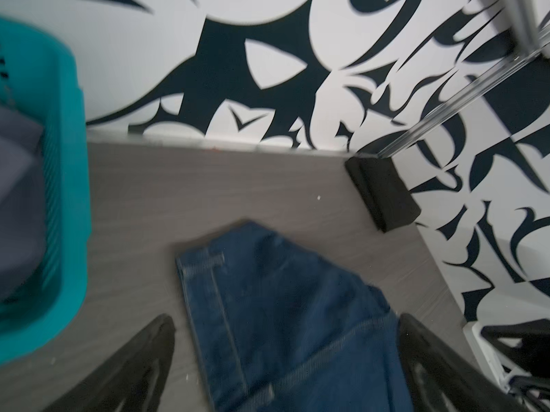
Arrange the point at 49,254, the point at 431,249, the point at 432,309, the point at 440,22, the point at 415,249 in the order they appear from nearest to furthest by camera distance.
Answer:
the point at 49,254
the point at 440,22
the point at 432,309
the point at 415,249
the point at 431,249

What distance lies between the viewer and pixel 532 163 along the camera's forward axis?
550mm

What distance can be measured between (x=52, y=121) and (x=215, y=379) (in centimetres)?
30.1

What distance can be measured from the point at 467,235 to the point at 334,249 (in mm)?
486

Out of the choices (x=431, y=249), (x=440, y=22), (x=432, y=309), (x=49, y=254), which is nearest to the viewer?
(x=49, y=254)

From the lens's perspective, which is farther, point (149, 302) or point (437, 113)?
point (437, 113)

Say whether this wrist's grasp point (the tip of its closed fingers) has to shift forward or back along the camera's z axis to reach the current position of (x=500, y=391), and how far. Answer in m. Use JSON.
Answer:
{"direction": "back", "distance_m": 0.037}

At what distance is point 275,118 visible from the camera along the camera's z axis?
1.509 feet

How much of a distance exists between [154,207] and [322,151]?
457 millimetres

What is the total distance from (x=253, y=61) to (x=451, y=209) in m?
0.708

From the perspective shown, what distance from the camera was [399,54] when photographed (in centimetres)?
42.9

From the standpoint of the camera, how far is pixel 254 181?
434 mm

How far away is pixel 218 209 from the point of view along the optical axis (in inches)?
14.56

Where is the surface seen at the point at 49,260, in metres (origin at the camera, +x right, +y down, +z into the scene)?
(-0.181, 0.040, 0.193)

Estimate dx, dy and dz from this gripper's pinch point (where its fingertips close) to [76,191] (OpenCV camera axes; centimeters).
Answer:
(-15.7, -5.8, 8.9)

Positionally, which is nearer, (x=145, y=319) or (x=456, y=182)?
(x=145, y=319)

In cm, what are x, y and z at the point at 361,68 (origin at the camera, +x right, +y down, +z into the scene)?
(16.6, -24.5, 42.7)

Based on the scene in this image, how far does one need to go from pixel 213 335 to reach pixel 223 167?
0.244 metres

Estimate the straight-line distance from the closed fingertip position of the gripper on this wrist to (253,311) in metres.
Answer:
0.234

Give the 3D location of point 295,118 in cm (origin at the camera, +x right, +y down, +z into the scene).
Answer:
(4.5, -17.5, 48.4)

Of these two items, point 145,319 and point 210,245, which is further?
point 210,245

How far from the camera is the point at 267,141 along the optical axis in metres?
0.515

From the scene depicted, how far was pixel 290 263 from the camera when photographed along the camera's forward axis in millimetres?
352

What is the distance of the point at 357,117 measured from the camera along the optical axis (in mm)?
570

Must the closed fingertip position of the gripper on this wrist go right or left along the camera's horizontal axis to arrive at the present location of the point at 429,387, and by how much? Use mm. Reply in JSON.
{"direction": "right", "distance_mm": 50}

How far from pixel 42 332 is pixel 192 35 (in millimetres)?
299

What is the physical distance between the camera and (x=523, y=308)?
59.2cm
